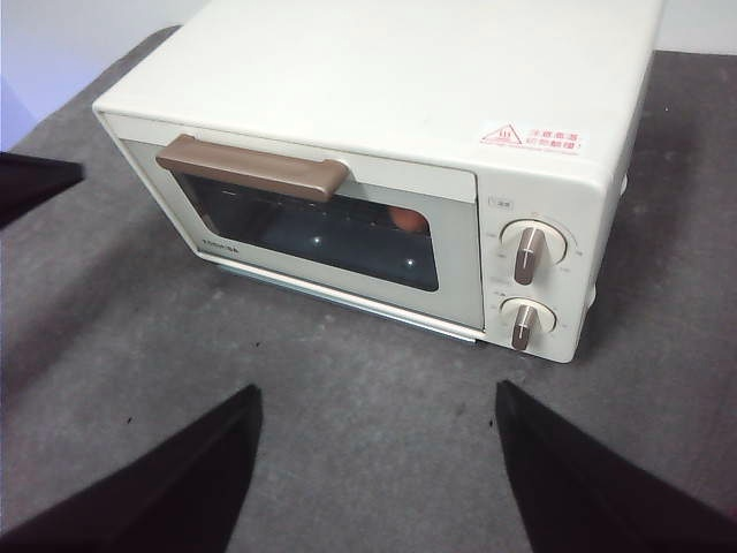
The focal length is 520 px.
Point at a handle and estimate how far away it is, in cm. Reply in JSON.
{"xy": [305, 179], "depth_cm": 30.5}
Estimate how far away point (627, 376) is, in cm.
39.6
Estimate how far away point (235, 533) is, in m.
0.373
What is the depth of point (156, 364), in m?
0.479
